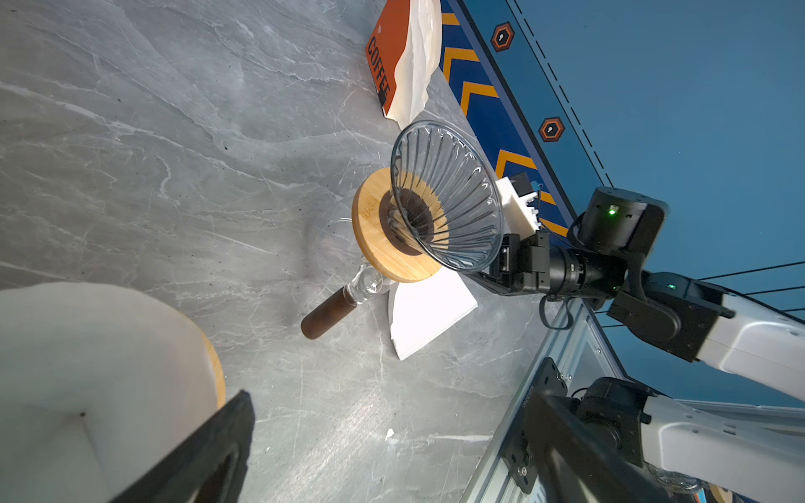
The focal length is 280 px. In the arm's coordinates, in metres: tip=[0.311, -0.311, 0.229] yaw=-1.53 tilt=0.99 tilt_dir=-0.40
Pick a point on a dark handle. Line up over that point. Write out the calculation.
Dark handle: at (331, 311)
Going straight down, the gripper lands at: (260, 386)
Error right in the picture ≈ 0.034 m
Error up in the picture ≈ 0.056 m
Picture right, in the arm's axes = (cos(yaw), sin(yaw)) = (cos(-1.53), sin(-1.53)) = (0.041, -0.999)
Picture up, in the arm's axes = (-sin(yaw), cos(yaw)) = (0.999, 0.041)
Move = error right · picture right + error up · picture up = 0.034 · (0.041, -0.999) + 0.056 · (0.999, 0.041) = (0.057, -0.032) m
Goal = tip + move = (0.311, -0.311) + (0.057, -0.032) = (0.368, -0.343) m
Distance to move = √(0.057² + (-0.032)²) = 0.065 m
Already lined up (within 0.02 m)? 0.065 ≥ 0.02, so no
